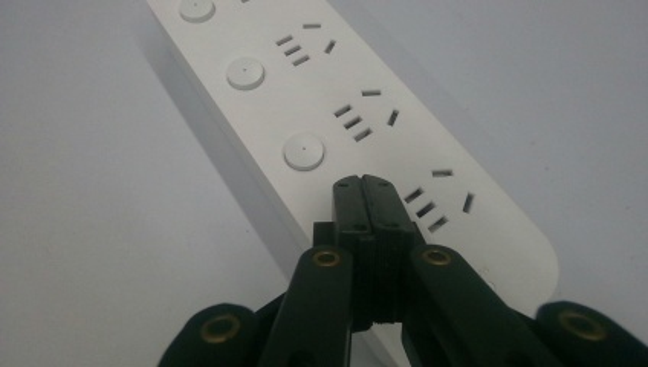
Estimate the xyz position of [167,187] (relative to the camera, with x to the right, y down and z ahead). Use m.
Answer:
(-0.069, 0.002, 0.147)

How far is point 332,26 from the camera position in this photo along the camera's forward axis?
14.3cm

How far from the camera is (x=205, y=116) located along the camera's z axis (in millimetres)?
162

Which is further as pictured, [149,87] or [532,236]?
[149,87]

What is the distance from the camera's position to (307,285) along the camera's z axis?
63 mm

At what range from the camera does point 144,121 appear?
0.524ft

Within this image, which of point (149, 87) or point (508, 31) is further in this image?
point (508, 31)

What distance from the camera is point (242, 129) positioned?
0.12 metres

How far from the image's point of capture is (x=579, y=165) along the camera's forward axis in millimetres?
158

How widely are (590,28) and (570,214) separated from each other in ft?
0.40

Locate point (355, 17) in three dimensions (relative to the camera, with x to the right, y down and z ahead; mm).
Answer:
(18, -95, 189)

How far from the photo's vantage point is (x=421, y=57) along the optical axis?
18.0 centimetres

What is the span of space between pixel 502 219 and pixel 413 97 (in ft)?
0.18

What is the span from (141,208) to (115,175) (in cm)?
2.2

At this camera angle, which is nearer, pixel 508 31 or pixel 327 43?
pixel 327 43

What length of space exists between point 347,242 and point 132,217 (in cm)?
11.1

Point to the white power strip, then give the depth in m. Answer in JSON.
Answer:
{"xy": [336, 98], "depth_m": 0.130}

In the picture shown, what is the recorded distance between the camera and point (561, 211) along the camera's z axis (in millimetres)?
149
